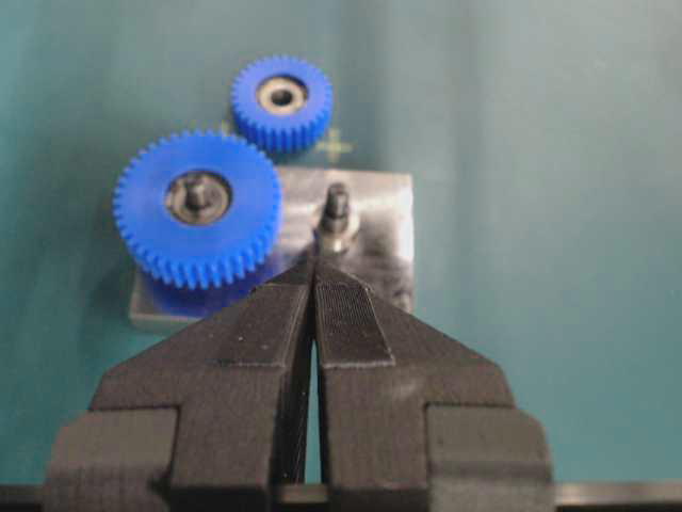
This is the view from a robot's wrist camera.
How far does point (632, 53) lie from the point of view of this shot (cm)? Digits only.
48.0

Which of point (256, 42) and point (46, 318) is at the greater distance from the camera?
point (256, 42)

So how far is point (46, 318) from point (549, 249) (cm)? Digits only.
28.9

